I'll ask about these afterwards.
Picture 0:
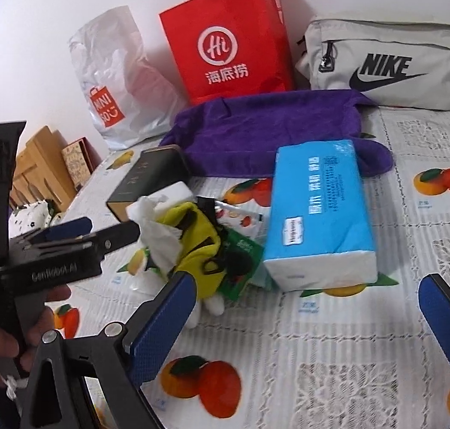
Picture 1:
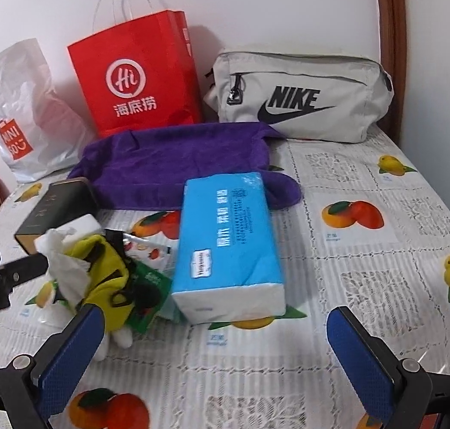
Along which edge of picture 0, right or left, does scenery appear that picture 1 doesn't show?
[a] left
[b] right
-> [a]
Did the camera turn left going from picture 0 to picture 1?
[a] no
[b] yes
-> [a]
